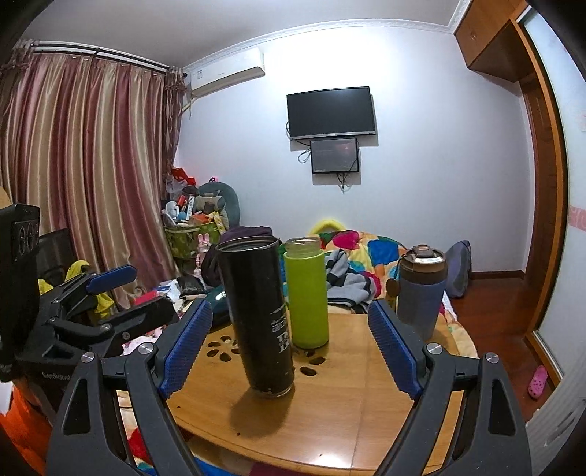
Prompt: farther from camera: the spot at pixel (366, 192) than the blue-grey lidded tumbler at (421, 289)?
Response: Yes

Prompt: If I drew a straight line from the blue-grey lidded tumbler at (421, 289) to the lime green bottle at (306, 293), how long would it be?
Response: 0.17 meters

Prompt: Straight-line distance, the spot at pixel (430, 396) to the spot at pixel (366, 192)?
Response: 1.93 meters

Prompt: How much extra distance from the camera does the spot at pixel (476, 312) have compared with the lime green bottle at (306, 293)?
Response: 0.87 meters

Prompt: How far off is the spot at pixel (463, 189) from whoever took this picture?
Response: 1.49 meters

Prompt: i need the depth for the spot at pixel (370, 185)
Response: 1.78 meters

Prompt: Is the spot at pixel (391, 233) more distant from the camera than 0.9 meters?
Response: Yes

